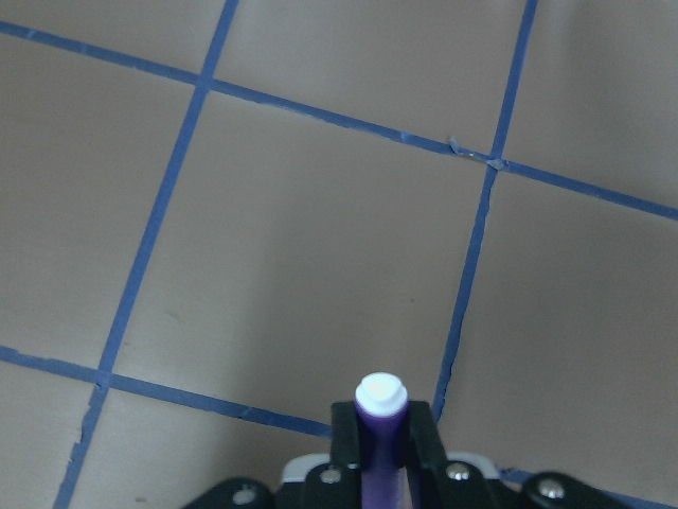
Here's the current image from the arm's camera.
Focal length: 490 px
How far is the point at (x=236, y=158) from me, looking through this camera?
=> About 386 mm.
What's the length of the vector from the point at (x=206, y=32) to the point at (x=236, y=158)?
=> About 110 mm.
Camera-to-point at (x=557, y=232) range?
=> About 404 mm.
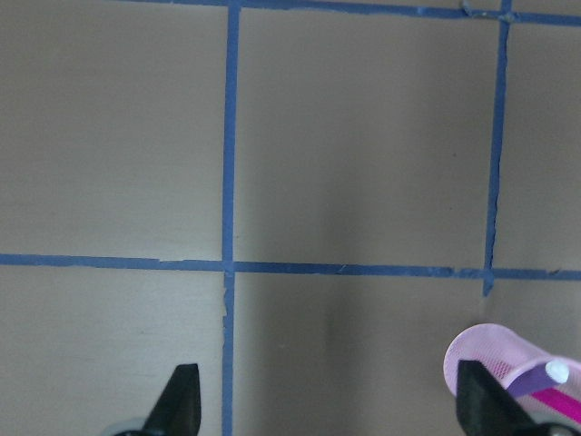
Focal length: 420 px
How far is the point at (x=21, y=140) from me, looking through this camera?
=> About 376 mm.
What's the length of the vector from the point at (x=224, y=234) to the point at (x=200, y=363)?
=> About 123 mm.
Camera-to-point at (x=160, y=414) range?
=> About 113 mm.
